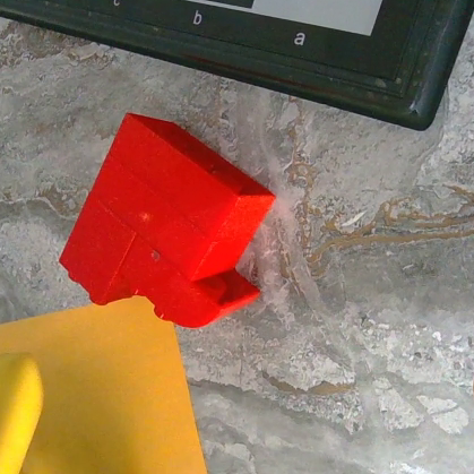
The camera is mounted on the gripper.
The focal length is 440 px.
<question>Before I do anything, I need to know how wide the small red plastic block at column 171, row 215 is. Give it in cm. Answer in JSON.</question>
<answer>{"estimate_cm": 6.9}</answer>
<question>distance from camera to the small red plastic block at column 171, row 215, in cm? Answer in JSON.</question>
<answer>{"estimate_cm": 16.9}</answer>
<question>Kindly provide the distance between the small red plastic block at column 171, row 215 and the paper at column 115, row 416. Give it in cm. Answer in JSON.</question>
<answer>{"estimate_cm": 12.8}</answer>
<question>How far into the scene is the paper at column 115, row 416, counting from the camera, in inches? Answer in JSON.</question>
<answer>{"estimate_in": 9.0}</answer>
